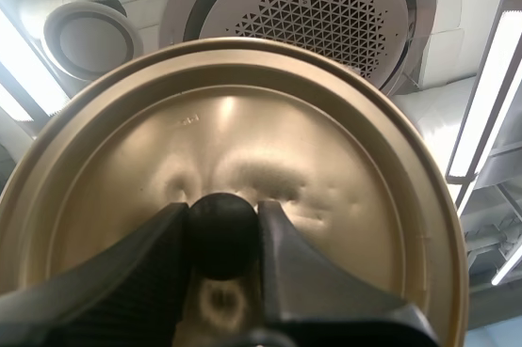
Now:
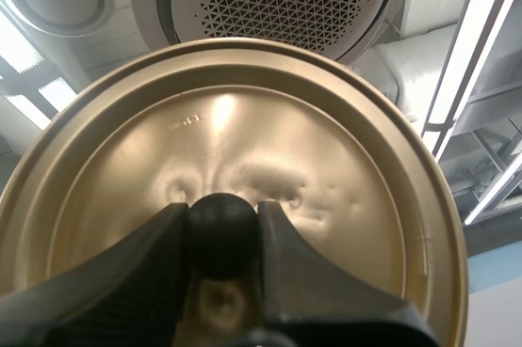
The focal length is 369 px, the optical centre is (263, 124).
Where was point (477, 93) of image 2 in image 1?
[499, 146]
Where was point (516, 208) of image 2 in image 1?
out of view
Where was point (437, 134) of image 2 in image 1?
[459, 186]
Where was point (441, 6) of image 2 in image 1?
[459, 59]
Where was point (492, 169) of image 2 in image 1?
[519, 226]
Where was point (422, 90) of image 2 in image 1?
[442, 141]
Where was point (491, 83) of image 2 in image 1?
[513, 136]
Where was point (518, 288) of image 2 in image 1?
out of view
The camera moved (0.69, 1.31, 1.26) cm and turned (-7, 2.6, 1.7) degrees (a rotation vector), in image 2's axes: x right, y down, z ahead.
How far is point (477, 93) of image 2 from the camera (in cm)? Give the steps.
Match in image 1: (499, 146)
Lens distortion: small
Corrected for the turn = (499, 146) rotated by (7, -2.6, -1.7) degrees = (476, 94)
Parallax in x = 476 - 477 = -1 px, too small to triangulate
Depth ≈ 222.3 cm
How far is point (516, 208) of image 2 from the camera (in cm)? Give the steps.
Match in image 1: out of view, so can't triangulate
Depth ≈ 447.5 cm
